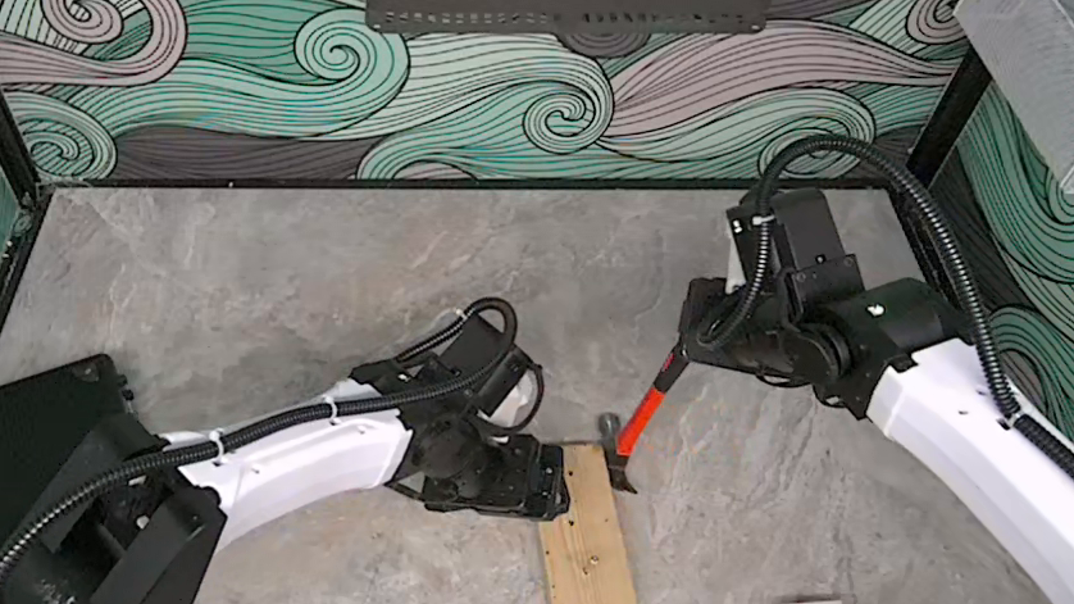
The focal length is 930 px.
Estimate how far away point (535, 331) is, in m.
1.125
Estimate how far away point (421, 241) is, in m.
1.184
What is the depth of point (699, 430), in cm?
100.4
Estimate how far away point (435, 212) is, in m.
1.216
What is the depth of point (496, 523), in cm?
93.1
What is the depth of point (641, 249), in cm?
117.4
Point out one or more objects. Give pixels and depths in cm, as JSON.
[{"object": "claw hammer red black handle", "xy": [620, 441], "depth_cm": 94.1}]
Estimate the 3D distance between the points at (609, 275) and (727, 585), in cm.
39.1
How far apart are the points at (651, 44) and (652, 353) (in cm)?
37.2
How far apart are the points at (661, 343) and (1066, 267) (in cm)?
42.9
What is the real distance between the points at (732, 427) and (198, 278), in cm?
64.5
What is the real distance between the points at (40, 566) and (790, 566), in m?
0.706
